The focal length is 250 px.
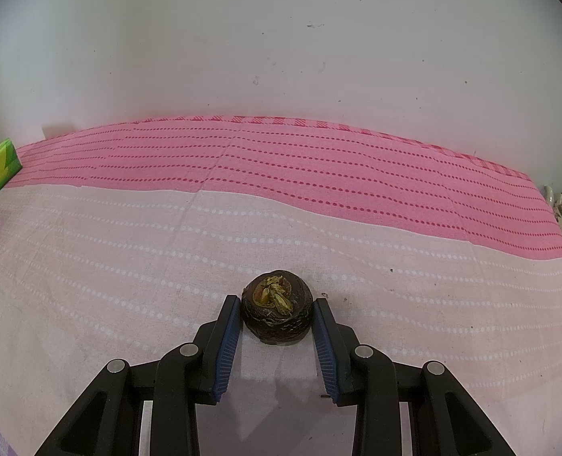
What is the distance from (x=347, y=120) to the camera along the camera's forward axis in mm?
276

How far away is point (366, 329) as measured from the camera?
12.0cm

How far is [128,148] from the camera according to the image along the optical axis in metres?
0.239

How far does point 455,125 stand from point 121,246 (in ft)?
1.265

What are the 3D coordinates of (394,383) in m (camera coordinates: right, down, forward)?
(0.034, 0.045, 0.057)

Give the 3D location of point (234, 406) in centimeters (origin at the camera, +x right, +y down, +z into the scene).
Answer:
(-2.1, 8.2, 9.0)

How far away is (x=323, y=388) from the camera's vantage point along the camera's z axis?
0.322 feet

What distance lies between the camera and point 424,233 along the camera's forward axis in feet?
0.557

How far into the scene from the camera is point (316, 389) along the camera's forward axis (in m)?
0.098

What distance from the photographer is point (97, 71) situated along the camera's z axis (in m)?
0.231

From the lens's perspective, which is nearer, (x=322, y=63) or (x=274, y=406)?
(x=274, y=406)

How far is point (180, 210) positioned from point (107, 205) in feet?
0.244

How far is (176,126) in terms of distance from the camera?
26.7 centimetres

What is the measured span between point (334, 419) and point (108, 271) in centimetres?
15.9

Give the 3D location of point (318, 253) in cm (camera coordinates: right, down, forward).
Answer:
(2.4, 1.6, 15.2)

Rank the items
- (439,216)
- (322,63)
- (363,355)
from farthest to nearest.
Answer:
(322,63) → (439,216) → (363,355)

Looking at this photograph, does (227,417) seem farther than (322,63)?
No

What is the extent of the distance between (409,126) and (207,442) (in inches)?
13.86

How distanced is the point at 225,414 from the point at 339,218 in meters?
0.144

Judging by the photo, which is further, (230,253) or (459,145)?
(459,145)

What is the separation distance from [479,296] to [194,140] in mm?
298

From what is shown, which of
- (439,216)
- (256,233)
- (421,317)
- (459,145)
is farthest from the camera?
(459,145)

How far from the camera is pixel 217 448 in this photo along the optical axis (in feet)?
0.245
